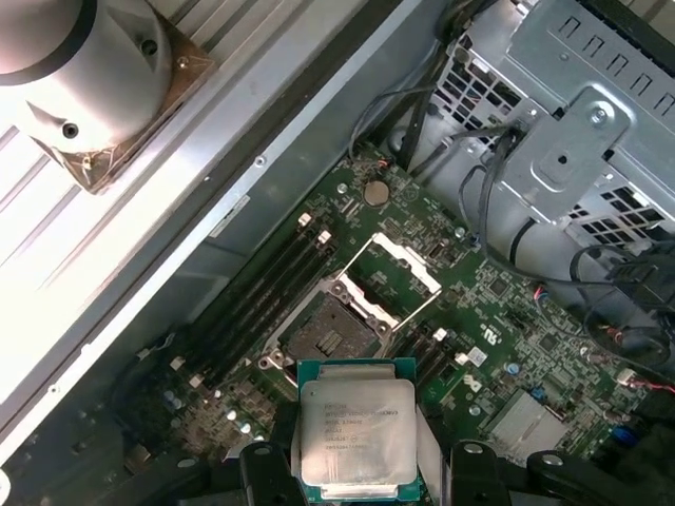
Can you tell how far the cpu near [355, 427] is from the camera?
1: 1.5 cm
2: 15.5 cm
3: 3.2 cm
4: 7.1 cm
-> 2
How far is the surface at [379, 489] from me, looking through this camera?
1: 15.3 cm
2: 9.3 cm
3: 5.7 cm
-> 1
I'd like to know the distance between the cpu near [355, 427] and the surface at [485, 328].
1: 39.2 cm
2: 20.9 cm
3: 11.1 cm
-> 2
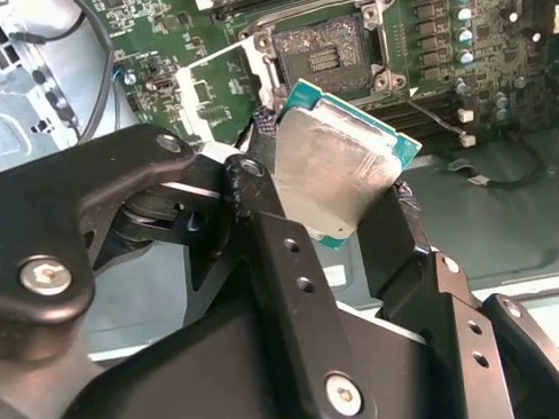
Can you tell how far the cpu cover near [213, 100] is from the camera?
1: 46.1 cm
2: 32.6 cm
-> 2
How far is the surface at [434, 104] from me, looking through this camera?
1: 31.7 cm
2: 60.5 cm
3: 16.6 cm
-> 1
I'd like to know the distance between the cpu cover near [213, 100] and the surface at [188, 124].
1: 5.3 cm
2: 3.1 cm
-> 1
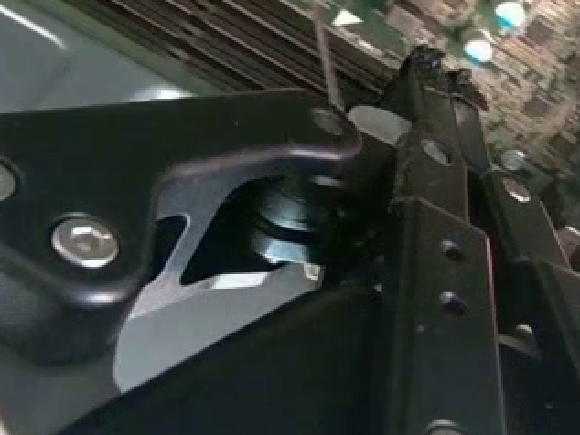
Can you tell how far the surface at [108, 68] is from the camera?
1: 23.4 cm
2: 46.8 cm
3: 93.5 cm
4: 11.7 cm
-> 1
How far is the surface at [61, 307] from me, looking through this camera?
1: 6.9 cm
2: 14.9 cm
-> 1
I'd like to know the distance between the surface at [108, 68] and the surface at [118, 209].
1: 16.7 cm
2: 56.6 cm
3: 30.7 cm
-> 1
